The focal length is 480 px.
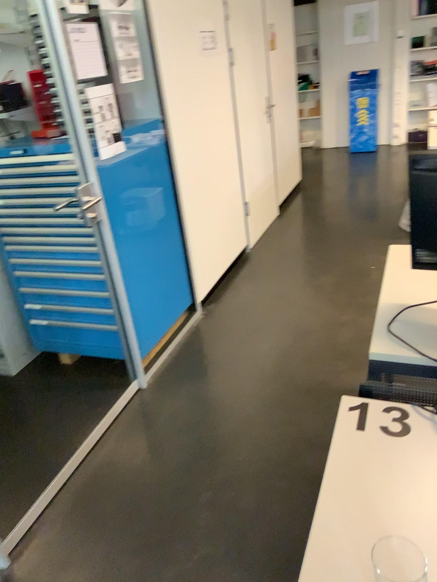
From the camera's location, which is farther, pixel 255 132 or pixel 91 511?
pixel 255 132

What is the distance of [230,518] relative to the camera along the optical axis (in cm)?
175

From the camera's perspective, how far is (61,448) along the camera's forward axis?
2.20 m

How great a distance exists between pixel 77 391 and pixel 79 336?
31cm

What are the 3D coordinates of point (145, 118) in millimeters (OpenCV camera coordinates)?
(-396, -919, 2666)

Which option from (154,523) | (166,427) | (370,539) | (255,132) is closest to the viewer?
(370,539)

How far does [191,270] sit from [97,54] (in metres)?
1.40

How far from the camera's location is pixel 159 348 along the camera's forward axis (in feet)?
9.16

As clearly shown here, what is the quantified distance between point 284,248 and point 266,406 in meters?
2.04

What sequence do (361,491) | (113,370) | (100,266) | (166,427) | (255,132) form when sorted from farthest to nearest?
(255,132) → (113,370) → (100,266) → (166,427) → (361,491)

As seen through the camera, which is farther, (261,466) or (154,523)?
(261,466)

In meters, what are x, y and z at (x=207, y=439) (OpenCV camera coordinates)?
(-0.05, 0.68, 2.14)

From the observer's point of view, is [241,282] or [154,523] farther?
[241,282]

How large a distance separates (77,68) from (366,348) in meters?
1.96

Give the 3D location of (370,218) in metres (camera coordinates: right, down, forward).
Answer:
(1.44, -0.62, 4.53)

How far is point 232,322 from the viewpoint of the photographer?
3049 millimetres

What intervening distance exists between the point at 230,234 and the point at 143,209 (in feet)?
4.09

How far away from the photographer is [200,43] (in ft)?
9.87

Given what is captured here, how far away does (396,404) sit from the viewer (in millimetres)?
1136

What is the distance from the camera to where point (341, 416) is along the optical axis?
1.11 m

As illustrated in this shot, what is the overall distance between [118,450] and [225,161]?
7.16ft

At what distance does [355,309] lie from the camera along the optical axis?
119 inches

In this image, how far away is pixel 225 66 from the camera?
3.42 m
